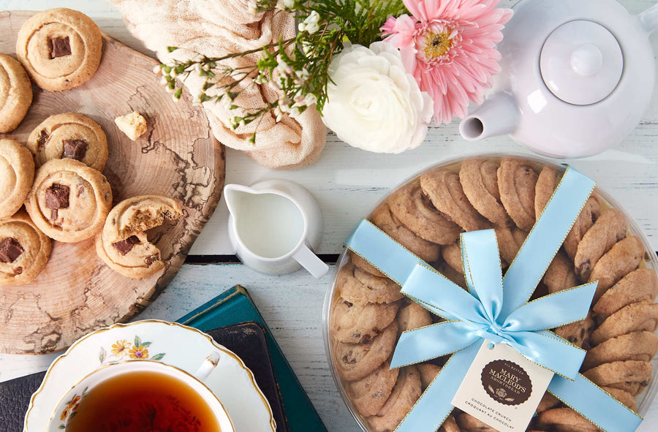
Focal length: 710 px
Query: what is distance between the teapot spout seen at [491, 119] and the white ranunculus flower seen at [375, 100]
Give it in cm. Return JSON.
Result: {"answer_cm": 7.1}
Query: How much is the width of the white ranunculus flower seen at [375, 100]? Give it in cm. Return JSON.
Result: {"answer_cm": 6.8}
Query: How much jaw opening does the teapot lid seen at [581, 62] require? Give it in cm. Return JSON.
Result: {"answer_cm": 4.8}
